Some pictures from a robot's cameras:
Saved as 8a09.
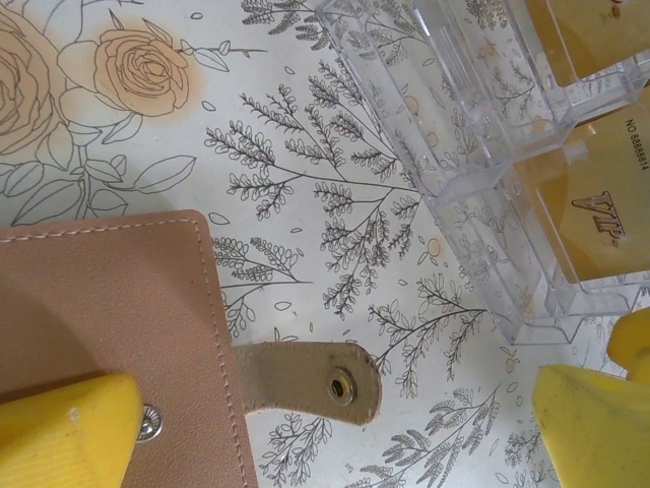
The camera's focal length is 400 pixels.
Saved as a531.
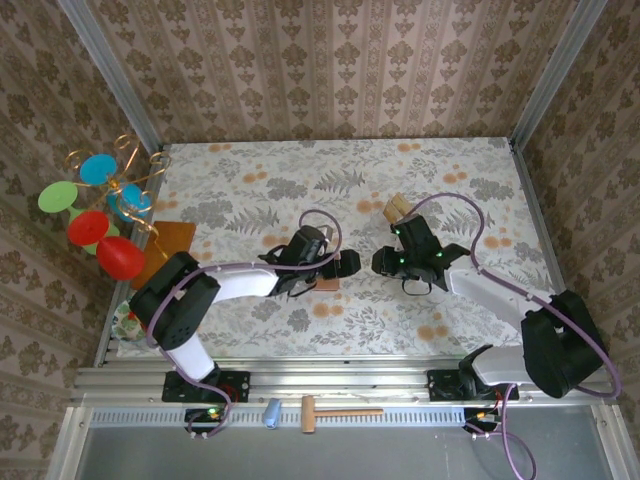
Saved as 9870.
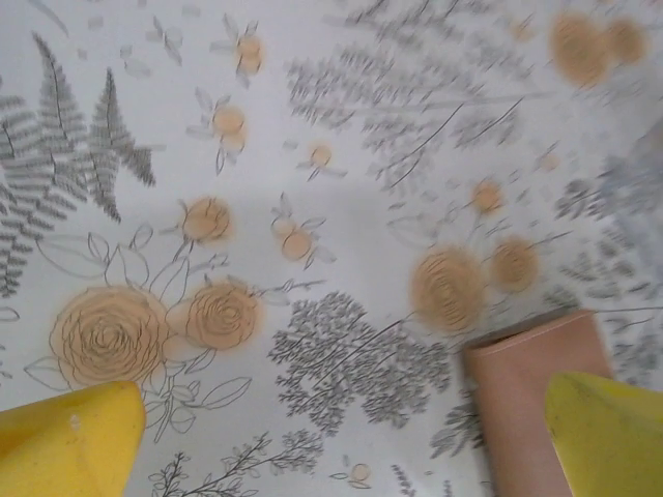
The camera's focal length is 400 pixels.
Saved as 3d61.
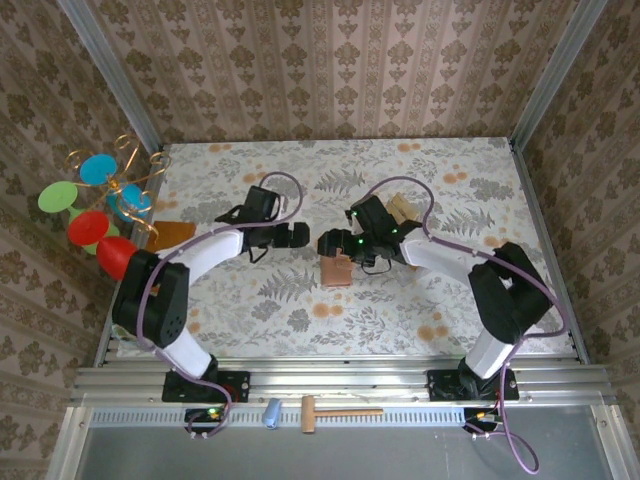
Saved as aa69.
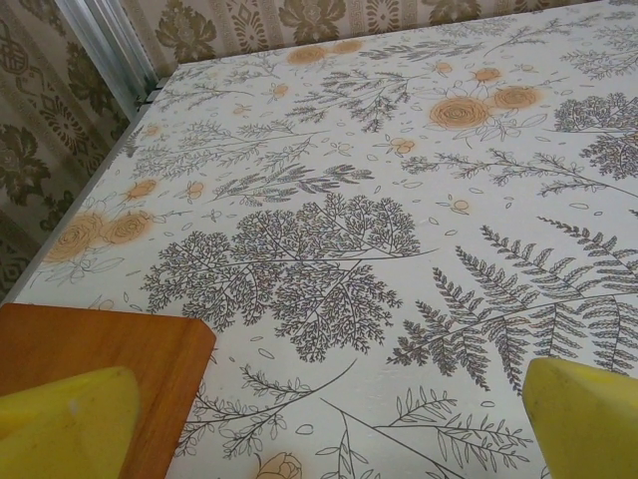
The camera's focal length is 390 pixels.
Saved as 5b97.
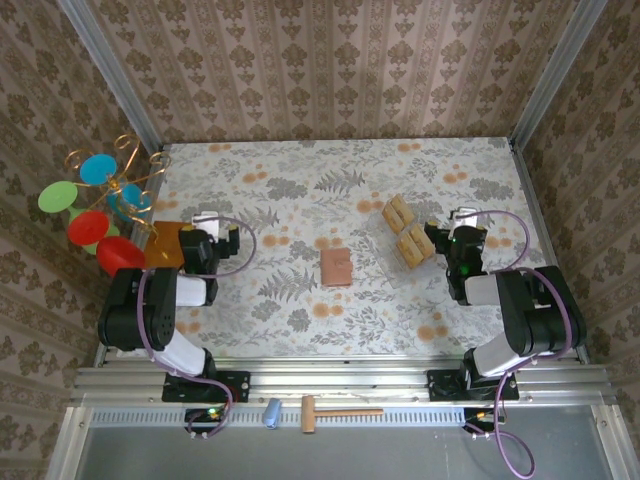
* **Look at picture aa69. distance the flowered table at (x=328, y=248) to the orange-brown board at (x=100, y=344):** 12.1 centimeters.
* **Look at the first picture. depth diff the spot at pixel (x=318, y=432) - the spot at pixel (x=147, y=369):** 4.5 centimeters.
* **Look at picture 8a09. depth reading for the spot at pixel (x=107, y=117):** 11.0 centimeters.
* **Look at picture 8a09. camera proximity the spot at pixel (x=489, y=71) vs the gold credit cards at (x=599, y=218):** The gold credit cards at (x=599, y=218).
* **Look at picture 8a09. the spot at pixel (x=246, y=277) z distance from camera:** 13.1 centimeters.
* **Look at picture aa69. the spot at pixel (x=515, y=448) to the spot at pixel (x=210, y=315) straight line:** 14.5 centimeters.
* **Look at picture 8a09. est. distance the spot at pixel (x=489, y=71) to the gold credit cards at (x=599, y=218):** 10.6 centimeters.
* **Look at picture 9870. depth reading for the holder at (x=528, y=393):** 18.6 centimeters.
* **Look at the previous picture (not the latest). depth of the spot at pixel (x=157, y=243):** 24.3 centimeters.
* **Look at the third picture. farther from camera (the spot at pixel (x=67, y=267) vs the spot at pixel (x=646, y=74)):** The spot at pixel (x=646, y=74).
